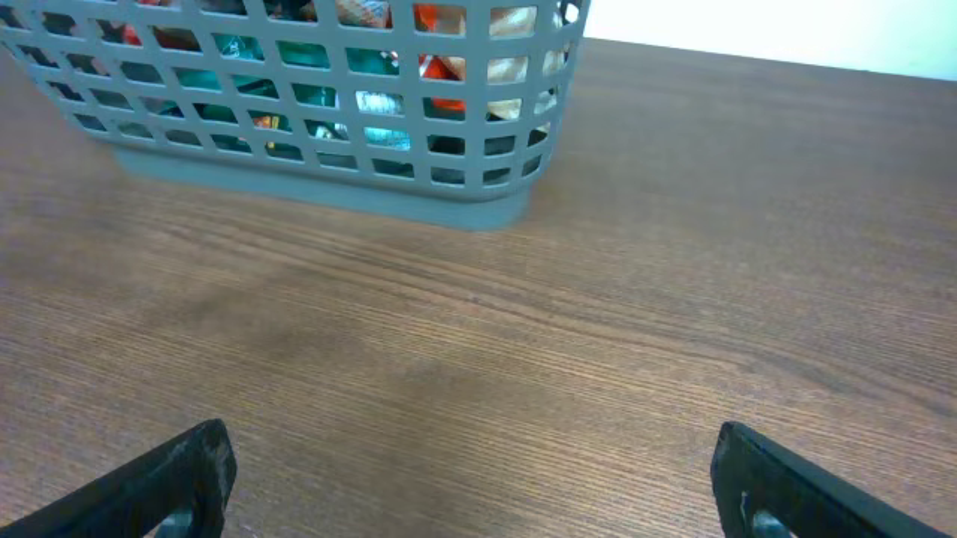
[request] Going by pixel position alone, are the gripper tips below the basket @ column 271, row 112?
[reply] yes
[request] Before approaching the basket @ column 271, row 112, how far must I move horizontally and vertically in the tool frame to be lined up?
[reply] left by 4.8 in, up by 1.4 in
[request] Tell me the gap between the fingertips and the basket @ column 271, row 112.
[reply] 10.2 in
